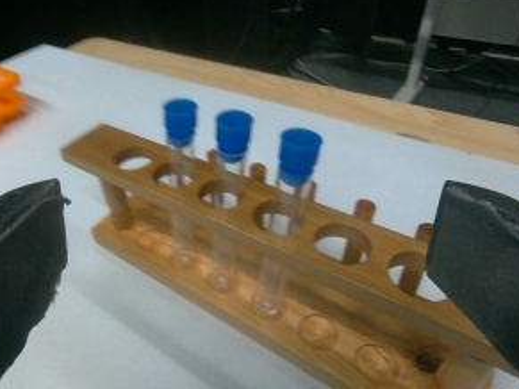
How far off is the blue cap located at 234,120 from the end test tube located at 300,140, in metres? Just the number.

0.030

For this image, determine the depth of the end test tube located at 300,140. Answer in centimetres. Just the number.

14.9

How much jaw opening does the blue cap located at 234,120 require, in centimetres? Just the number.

1.3

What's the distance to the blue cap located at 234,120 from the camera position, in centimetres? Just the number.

16.5

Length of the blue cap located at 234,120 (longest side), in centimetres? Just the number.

2.2

